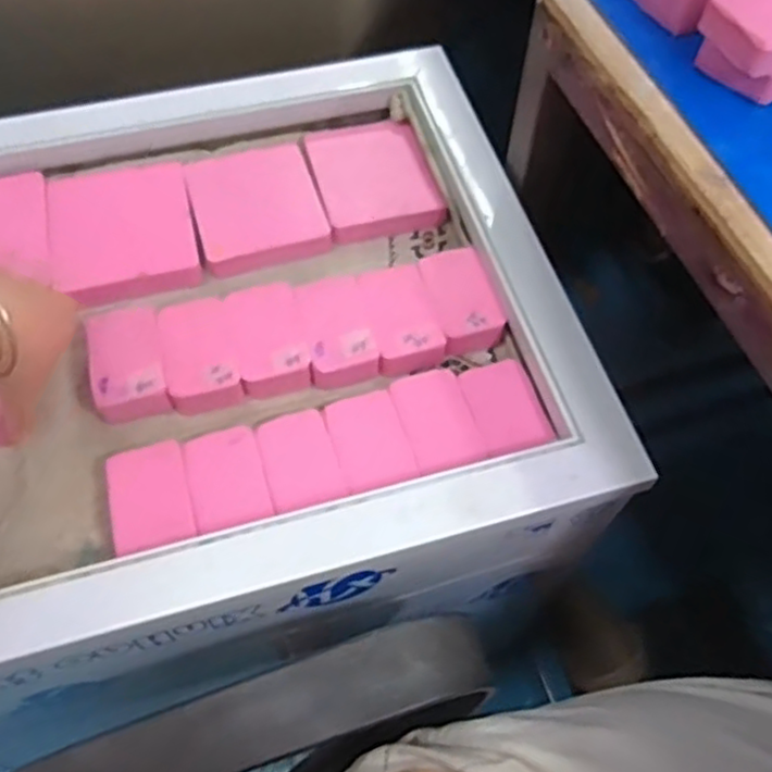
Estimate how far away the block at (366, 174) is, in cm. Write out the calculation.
Edges: (359, 126), (395, 234)
Actual size ~ 9.0 cm
Apparent size = sqrt((395 - 359)**2 + (234 - 126)**2) = 114 px
Focal length ~ 760 px
Distance from the camera = focal length * actual size / apparent size = 760 * 9.0 / 114 = 60.0 cm
